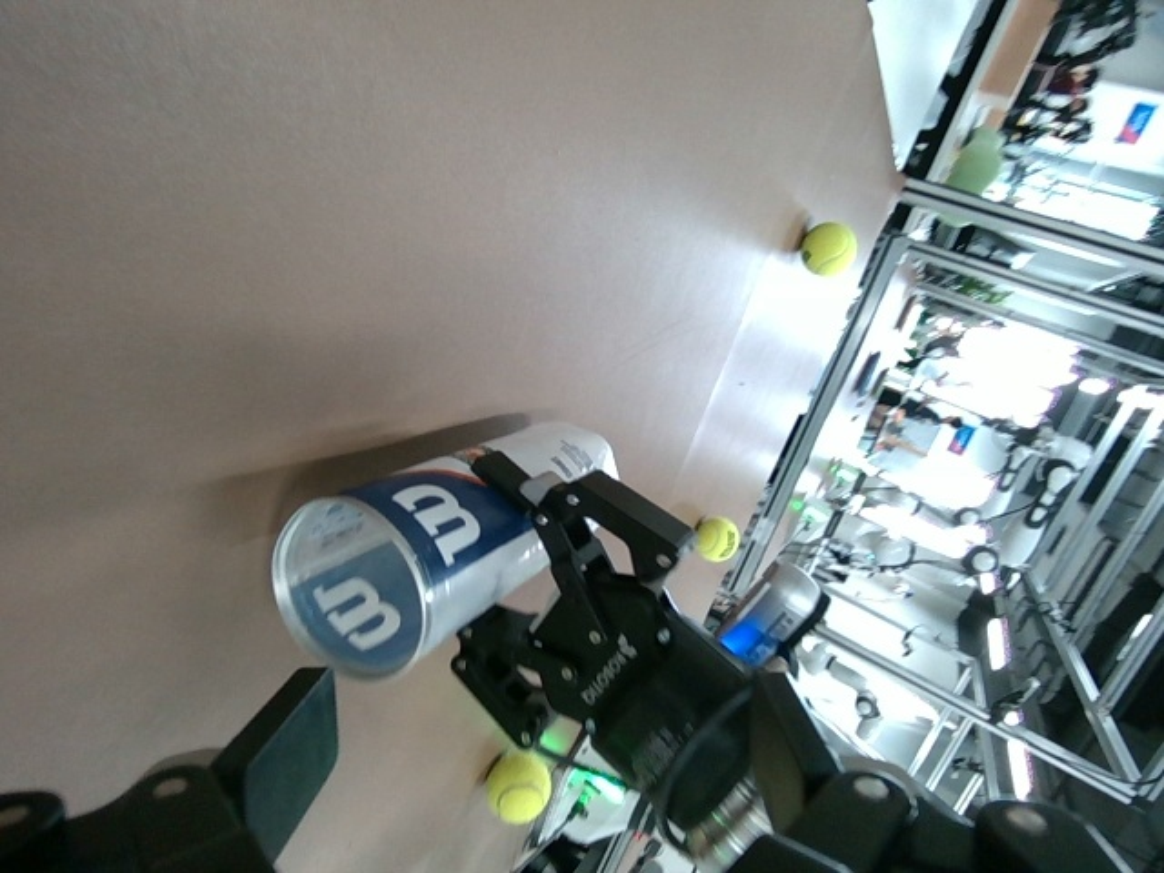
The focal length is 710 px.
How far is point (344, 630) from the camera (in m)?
0.267
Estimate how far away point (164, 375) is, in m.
0.223
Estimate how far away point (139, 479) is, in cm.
23.0
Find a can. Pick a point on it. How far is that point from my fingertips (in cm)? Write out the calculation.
Where the fingertips would meet: pixel (543, 710), depth ≈ 16.4 cm
Can: pixel (390, 564), depth ≈ 26.0 cm
Forward = object depth − fingertip depth = 26.0 − 16.4 = 9.6 cm
Right of the fingertips ≈ -6.3 cm
Down from the fingertips ≈ -1.8 cm
Total distance = √(forward² + right² + down²) = √(9.6² + (-6.3)² + (-1.8)²) = 11.6 cm
